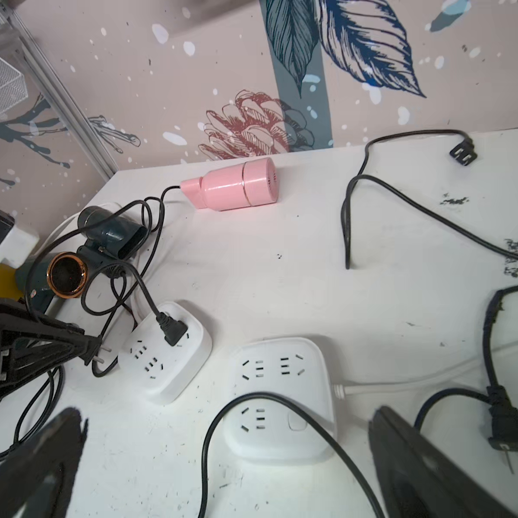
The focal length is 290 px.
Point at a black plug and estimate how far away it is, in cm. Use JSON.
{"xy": [172, 328], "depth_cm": 34.4}
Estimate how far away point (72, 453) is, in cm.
8.9
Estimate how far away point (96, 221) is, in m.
0.545
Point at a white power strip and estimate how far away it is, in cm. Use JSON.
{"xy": [161, 367], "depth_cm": 32.8}
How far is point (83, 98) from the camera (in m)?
0.733
